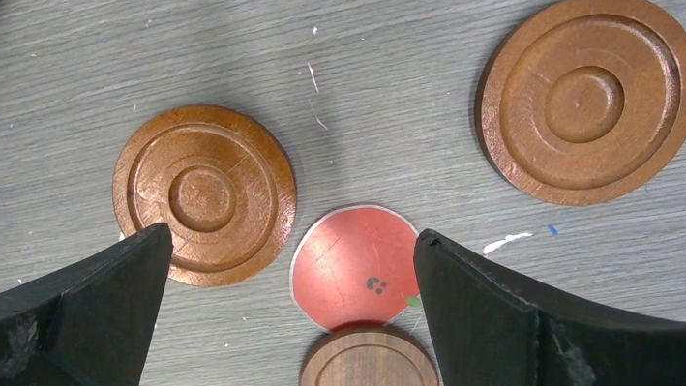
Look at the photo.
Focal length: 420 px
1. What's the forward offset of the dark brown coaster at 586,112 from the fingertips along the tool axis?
~9.2 centimetres
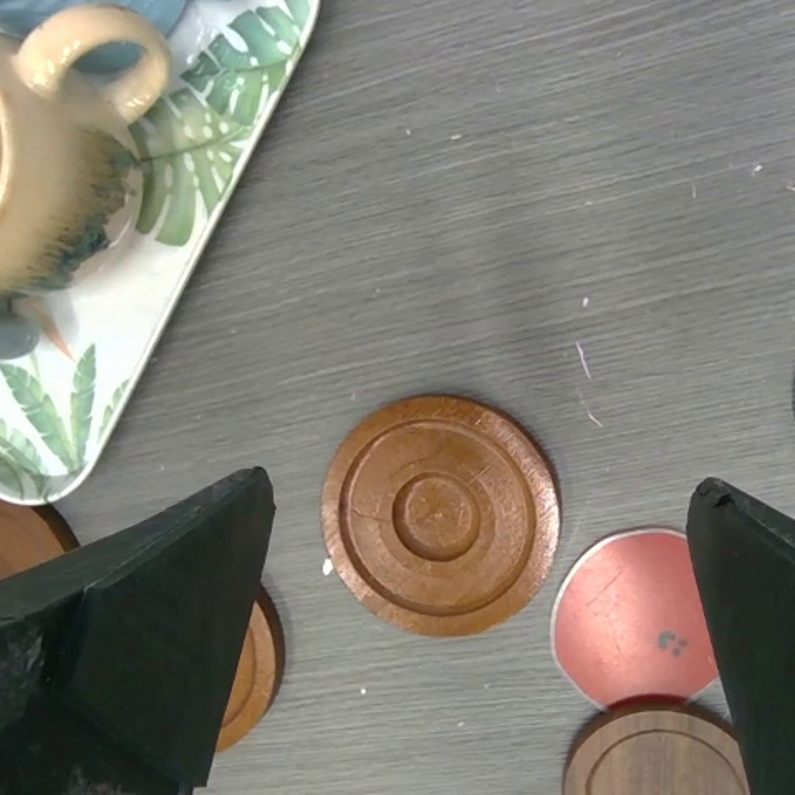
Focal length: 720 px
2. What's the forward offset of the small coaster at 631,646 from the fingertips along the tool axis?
~4.0 centimetres
